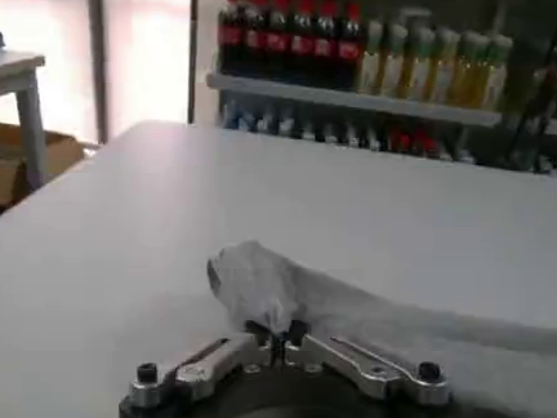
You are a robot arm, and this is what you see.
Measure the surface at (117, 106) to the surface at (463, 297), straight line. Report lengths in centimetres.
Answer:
204.6 centimetres
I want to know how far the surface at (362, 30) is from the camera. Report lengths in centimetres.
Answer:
127.9 centimetres
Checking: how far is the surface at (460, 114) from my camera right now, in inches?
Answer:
51.0 inches
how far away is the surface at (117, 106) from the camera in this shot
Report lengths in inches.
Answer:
81.1 inches
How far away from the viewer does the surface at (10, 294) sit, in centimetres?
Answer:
26.5 centimetres
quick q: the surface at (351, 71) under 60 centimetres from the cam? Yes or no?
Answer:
no
